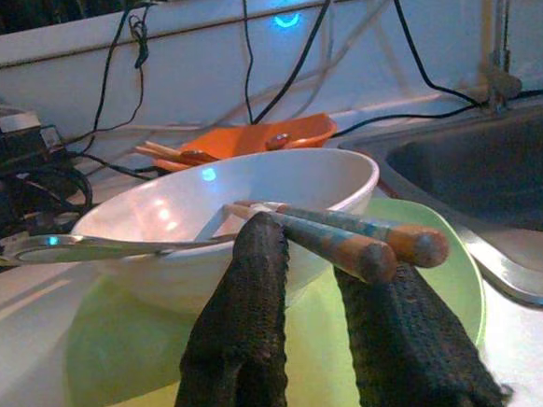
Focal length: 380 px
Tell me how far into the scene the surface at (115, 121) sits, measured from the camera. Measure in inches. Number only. 22.4
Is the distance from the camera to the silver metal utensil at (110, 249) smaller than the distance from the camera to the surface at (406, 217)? Yes
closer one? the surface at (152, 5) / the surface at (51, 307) surface at (51, 307)
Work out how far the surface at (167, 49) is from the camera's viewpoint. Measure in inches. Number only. 21.1
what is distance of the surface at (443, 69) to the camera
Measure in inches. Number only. 22.3
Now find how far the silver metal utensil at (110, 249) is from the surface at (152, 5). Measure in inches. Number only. 19.0
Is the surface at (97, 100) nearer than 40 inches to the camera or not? Yes
